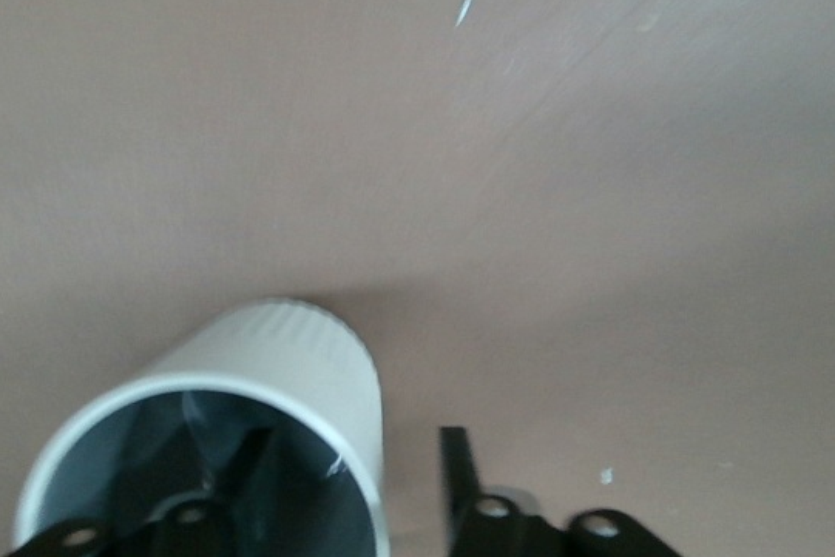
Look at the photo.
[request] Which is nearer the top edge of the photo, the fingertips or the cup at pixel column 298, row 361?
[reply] The cup at pixel column 298, row 361.
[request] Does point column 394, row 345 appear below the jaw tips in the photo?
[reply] No.
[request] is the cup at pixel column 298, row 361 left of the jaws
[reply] Yes.
